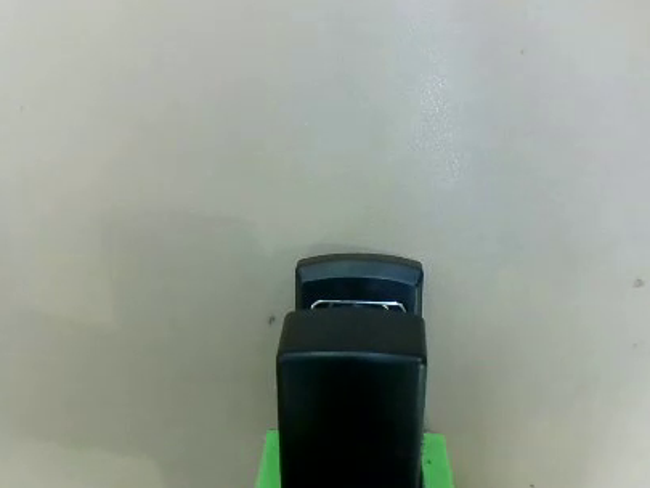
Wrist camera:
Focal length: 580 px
The stapler at x=350, y=378 lies at roughly 10.8 centimetres from the camera.
The depth of the surface at x=204, y=23 is 14.9 centimetres.
The estimated distance from the surface at x=204, y=23 to the stapler at x=350, y=378 is 10.2 centimetres.
The surface at x=557, y=368 sits 15.0 centimetres from the camera.
The estimated distance from the surface at x=557, y=368 to the surface at x=283, y=239 is 8.4 centimetres.
The range from the camera to the surface at x=219, y=434 is 16.0 centimetres.
